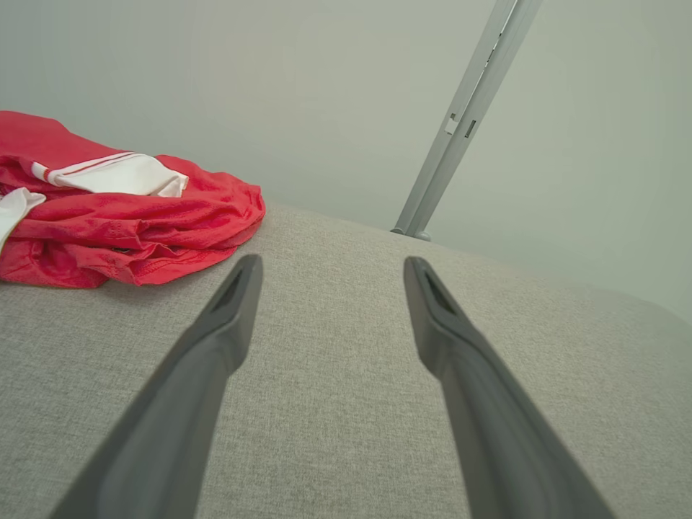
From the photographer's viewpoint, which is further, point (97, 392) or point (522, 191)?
point (522, 191)

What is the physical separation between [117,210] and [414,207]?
62.6 cm

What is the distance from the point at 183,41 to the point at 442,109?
478mm

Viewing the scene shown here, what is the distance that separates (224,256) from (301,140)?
43.6 cm

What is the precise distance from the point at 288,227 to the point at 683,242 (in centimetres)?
99.9

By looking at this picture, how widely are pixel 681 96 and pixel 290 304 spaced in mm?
870

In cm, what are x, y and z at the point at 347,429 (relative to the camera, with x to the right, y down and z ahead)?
(0.1, 10.5, 22.1)

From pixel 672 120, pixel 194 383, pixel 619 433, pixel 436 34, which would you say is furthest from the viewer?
pixel 672 120

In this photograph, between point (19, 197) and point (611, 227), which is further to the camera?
point (611, 227)

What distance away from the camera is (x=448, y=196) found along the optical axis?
77.6cm

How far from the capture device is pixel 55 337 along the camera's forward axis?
201mm

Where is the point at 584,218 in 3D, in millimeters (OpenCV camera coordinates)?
(539, -95, 820)

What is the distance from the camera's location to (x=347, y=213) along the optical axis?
77.1cm

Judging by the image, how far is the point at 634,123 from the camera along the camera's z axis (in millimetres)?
706

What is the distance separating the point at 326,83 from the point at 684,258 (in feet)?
3.182

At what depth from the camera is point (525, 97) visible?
0.667 meters

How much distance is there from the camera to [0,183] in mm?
234

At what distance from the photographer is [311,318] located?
28.6cm

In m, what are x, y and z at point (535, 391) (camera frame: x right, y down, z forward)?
(0.157, 0.109, 0.304)

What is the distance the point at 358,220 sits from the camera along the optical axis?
2.577 ft

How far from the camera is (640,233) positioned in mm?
853

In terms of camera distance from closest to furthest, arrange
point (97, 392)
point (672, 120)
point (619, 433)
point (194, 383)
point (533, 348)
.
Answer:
point (194, 383)
point (97, 392)
point (619, 433)
point (533, 348)
point (672, 120)

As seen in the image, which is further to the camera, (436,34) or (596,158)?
(596,158)
